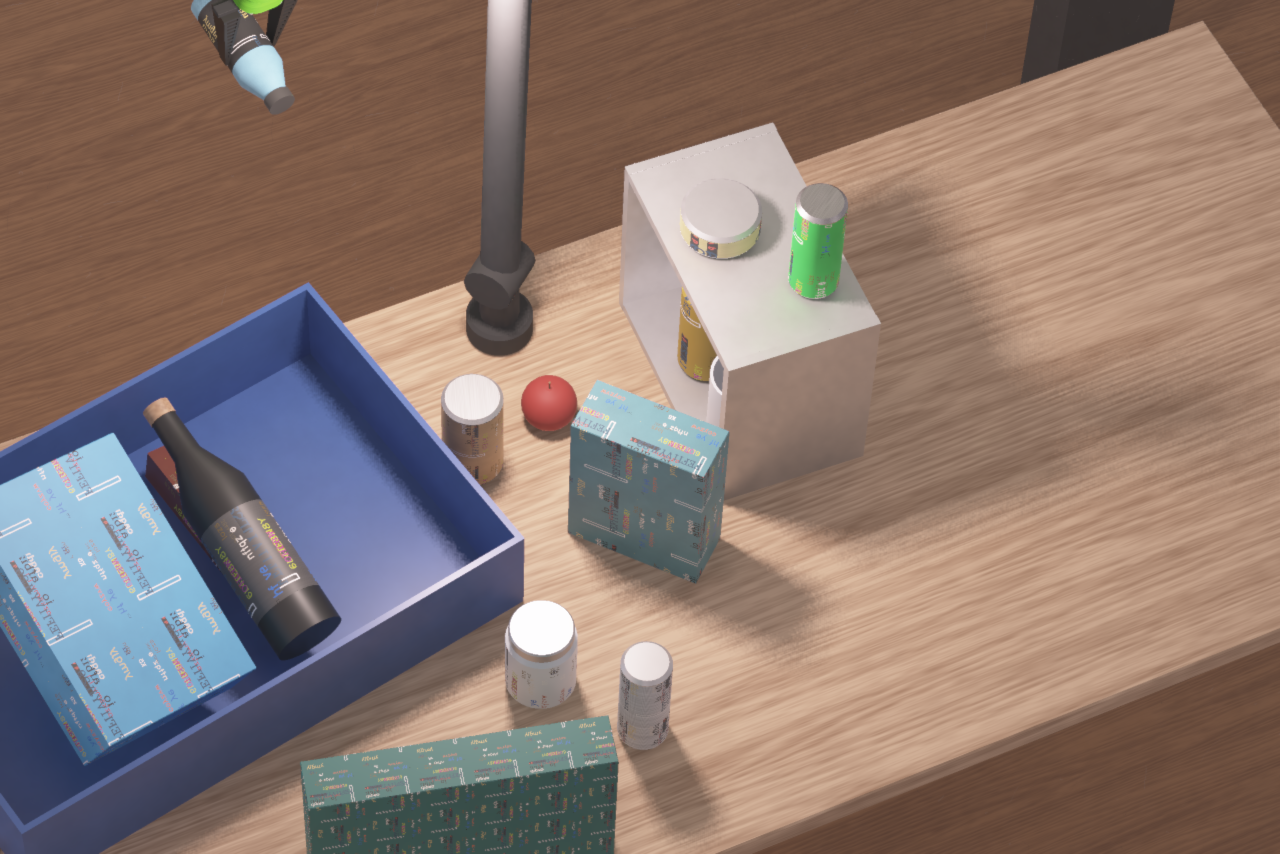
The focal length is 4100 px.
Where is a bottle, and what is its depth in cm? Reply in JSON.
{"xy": [251, 58], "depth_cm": 428.9}
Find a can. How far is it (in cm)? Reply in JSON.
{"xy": [474, 424], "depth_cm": 429.0}
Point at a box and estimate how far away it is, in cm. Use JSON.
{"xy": [646, 481], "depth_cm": 421.3}
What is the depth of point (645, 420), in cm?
420.0
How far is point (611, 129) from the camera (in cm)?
569.8
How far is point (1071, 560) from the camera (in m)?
4.358
